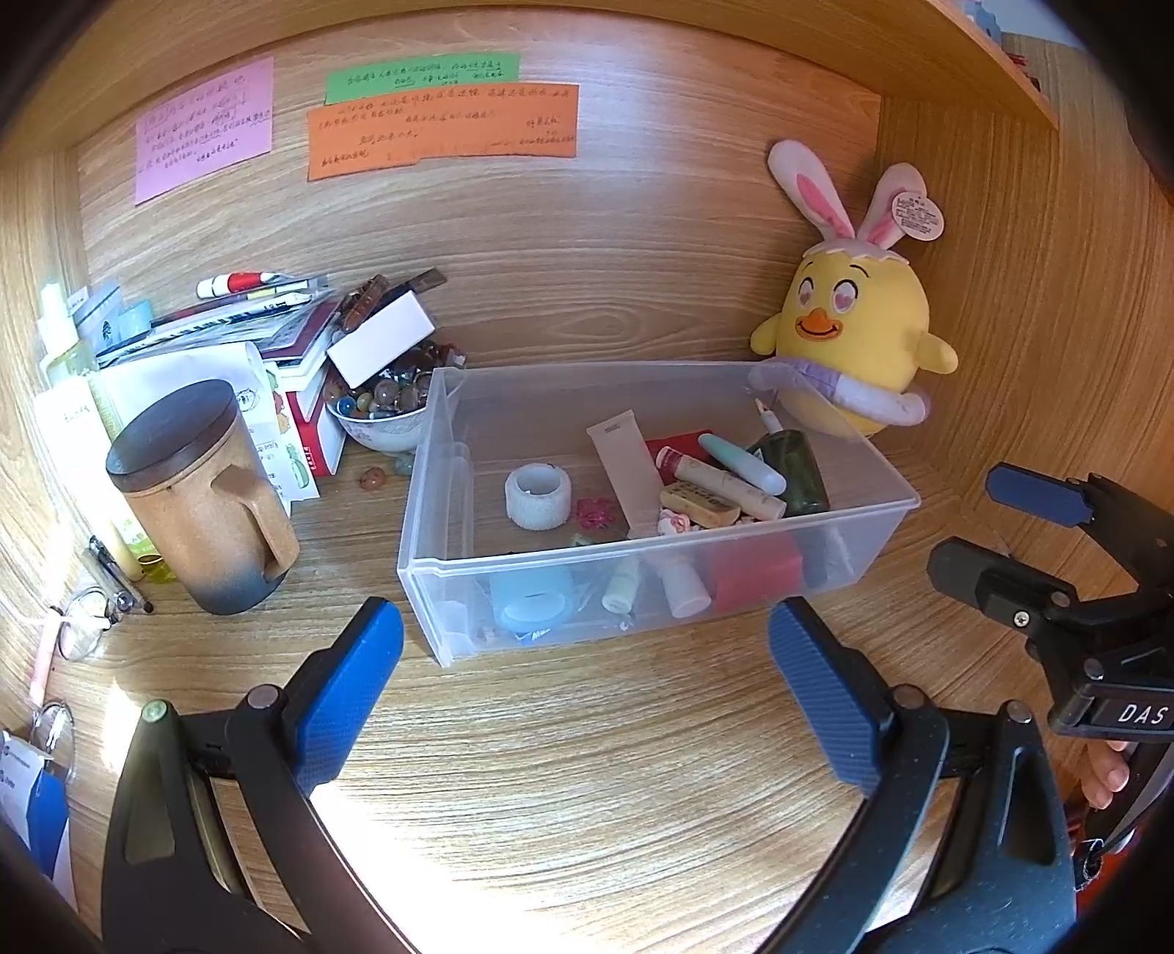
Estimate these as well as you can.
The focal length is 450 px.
Operator: In a left-right mirrored copy of the photo, which side of the white tape roll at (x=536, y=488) is the plush chick on, right or left?
Robot: left
Operator: Turn the image a quarter turn counterclockwise. Which of the brown cup or the plush chick would then be further left?
Robot: the plush chick
Operator: If the plush chick drifted to the left in the image and the brown cup didn't move, would the two get closer horizontally?
Robot: yes
Operator: Want the brown cup farther from the image centre? Push it from which side, left or right?
Robot: right
